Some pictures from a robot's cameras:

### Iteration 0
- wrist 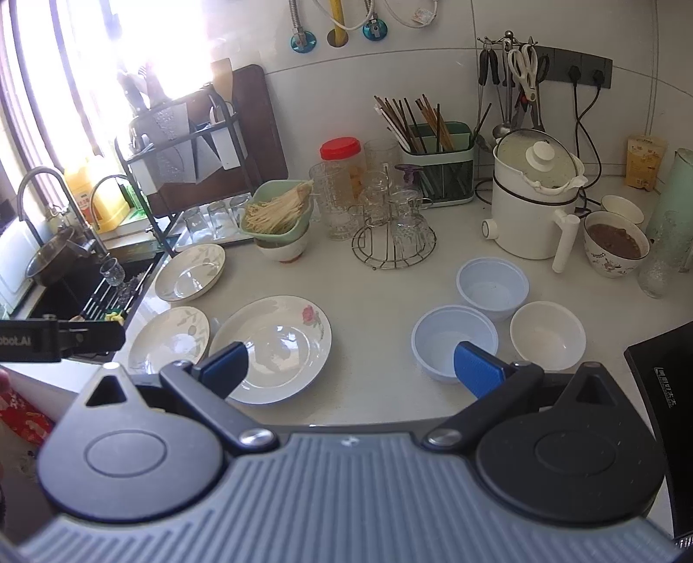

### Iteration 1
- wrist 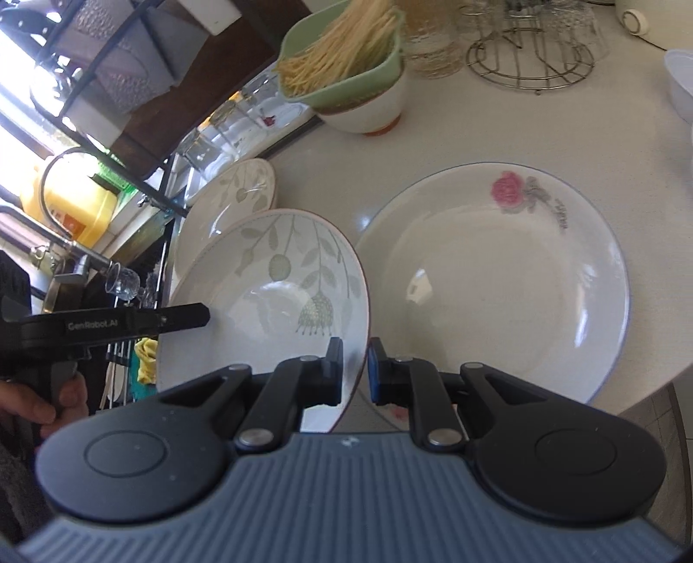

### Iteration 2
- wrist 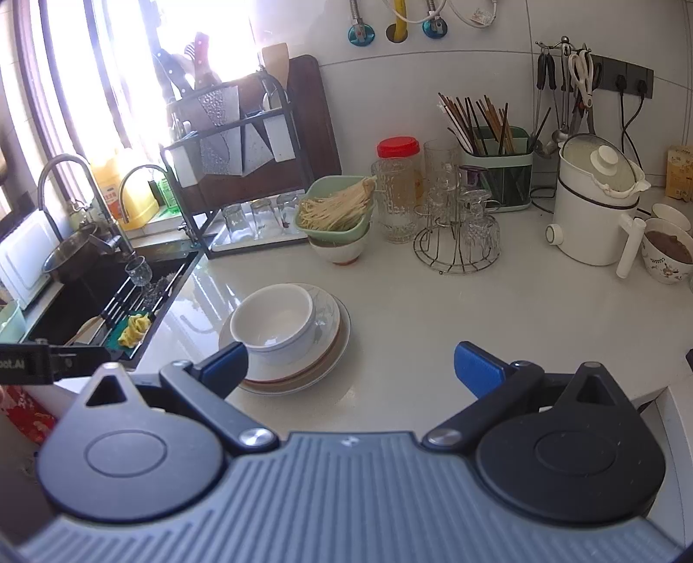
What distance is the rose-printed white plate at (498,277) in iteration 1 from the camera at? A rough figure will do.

215 mm.

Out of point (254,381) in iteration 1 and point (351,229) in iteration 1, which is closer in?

Point (254,381) in iteration 1.

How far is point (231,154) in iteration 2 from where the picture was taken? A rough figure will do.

580 mm.

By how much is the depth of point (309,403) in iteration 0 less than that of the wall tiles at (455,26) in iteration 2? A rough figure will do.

97 mm.

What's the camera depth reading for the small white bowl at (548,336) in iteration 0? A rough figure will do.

406 mm.

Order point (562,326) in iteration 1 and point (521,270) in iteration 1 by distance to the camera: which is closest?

Point (562,326) in iteration 1.

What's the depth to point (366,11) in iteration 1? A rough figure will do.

219 mm.

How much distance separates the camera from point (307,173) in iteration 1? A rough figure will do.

377 mm.

